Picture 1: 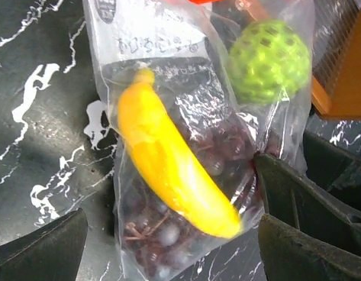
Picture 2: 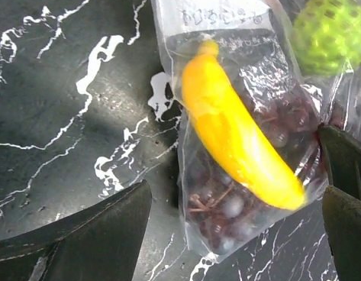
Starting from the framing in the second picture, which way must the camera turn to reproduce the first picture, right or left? right
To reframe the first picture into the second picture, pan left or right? left
